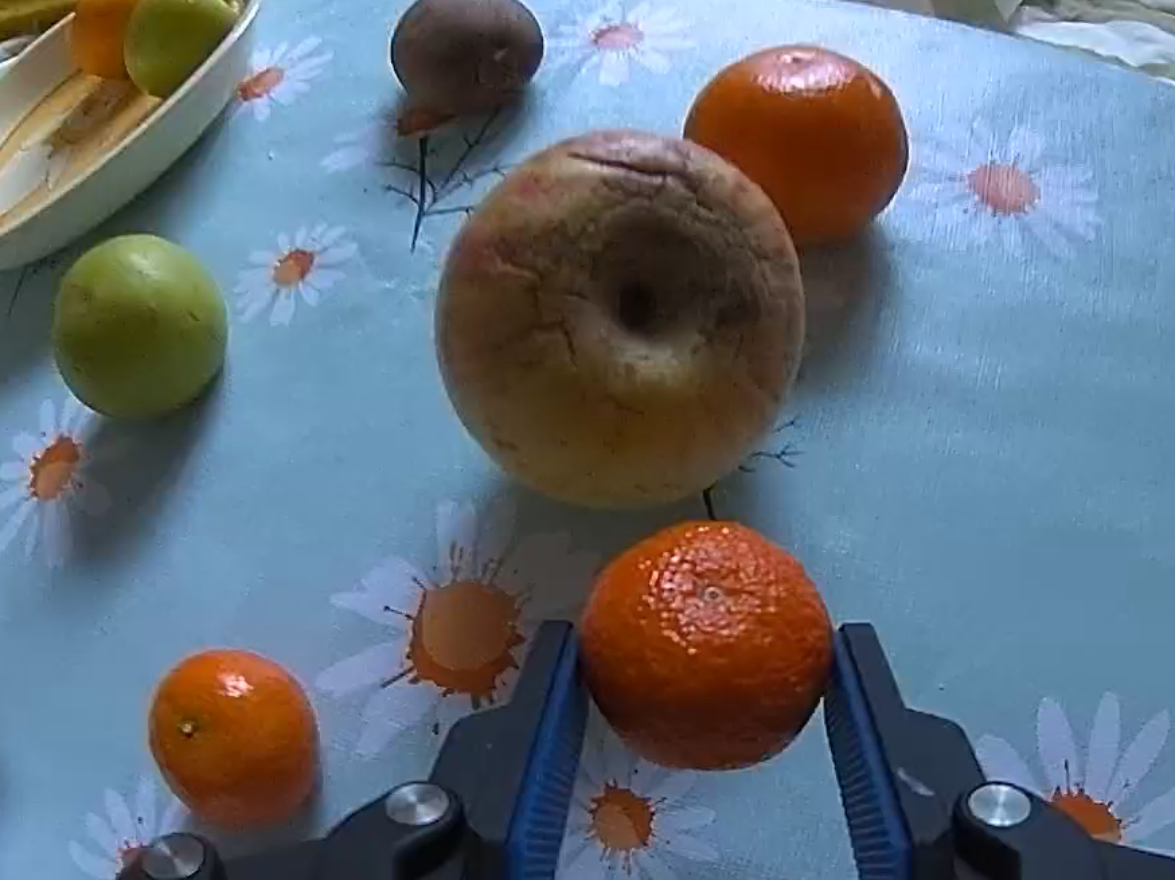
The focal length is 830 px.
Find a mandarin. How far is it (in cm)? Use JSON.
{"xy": [707, 645], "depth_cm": 10.2}
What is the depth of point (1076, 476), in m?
0.178
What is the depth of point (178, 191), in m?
0.254
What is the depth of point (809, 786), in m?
0.149
